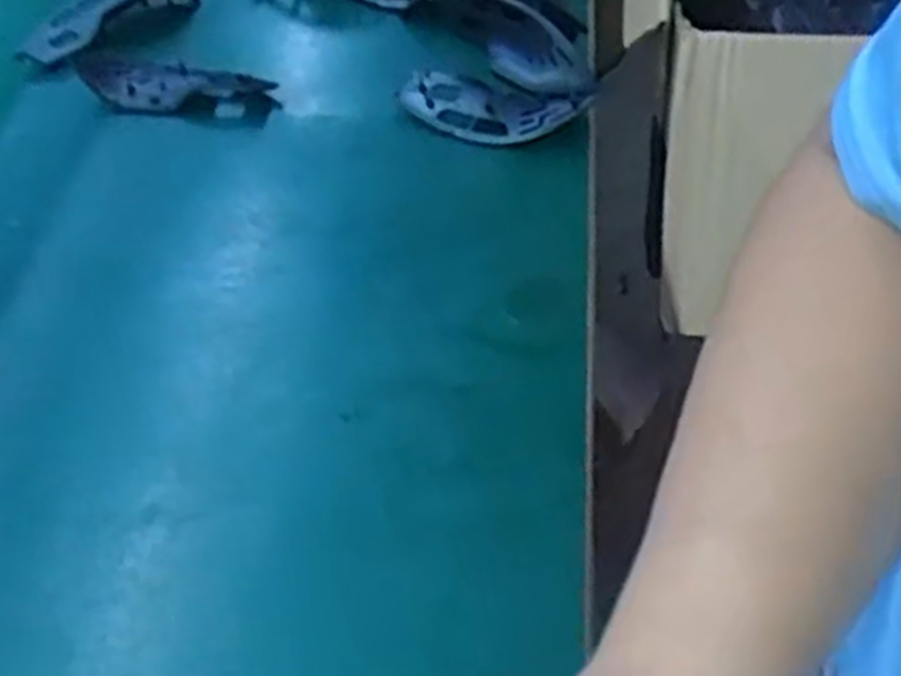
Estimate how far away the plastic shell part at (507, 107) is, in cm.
50.6
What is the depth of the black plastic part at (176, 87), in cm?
53.5
